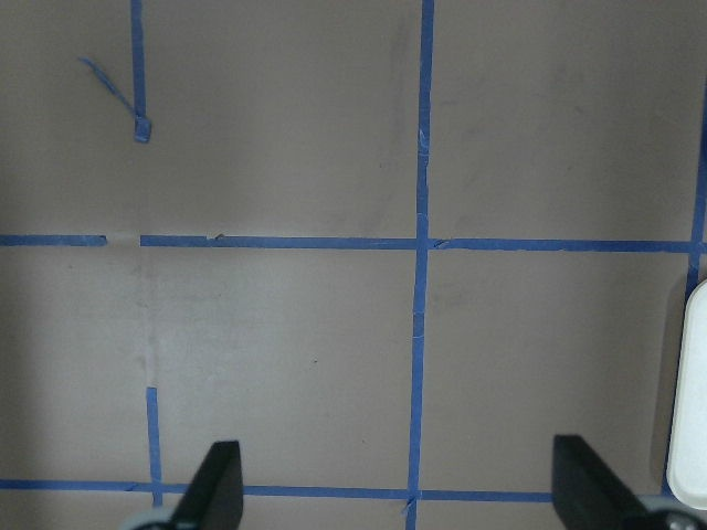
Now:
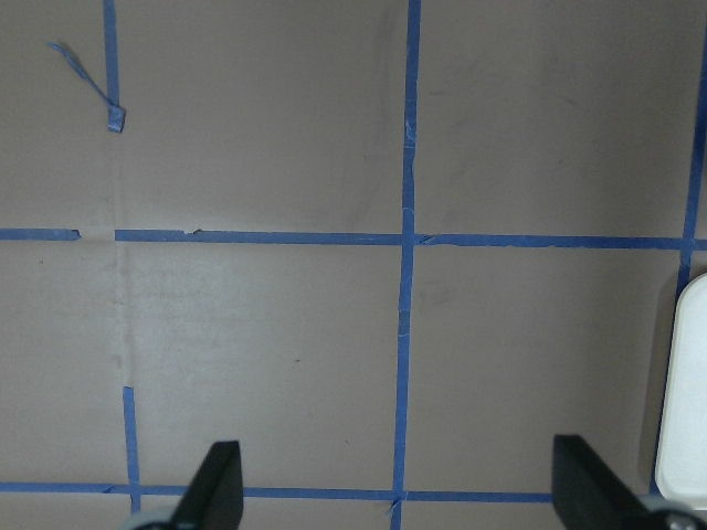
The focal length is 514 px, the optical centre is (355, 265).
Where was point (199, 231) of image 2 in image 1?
[221, 236]
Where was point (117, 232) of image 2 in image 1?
[143, 237]
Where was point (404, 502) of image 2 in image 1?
[419, 501]
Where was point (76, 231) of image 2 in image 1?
[104, 237]
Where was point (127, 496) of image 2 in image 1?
[149, 494]
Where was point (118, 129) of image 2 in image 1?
[145, 140]
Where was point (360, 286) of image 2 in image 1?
[376, 289]
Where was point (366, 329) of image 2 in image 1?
[381, 331]
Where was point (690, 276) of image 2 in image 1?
[699, 279]
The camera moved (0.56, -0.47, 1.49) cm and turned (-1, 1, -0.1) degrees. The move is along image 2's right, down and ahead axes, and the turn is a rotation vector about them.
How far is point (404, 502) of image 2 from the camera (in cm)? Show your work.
In image 1: (419, 501)
Lens distortion: small
Corrected for the turn = (419, 501) rotated by (1, -1, 0.1) degrees = (409, 490)
Parallax in y = 490 − 502 = -12 px
Pixels from centre = 490 − 265 = 225 px
Depth = (focal length × move down − pixels from centre × move ahead) / parallax = (514 × (-0.47) − 225 × 1.49) / (-12) = (-241.58 − 335.25) / (-12) = -576.83 / (-12) = 48.1 cm
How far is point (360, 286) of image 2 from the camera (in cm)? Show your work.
In image 1: (376, 289)
Lens distortion: small
Corrected for the turn = (376, 289) rotated by (1, -1, 0.1) degrees = (367, 280)
Parallax in x = 367 − 360 = 7 px, too small to triangulate
Depth ≈ 44.7 cm
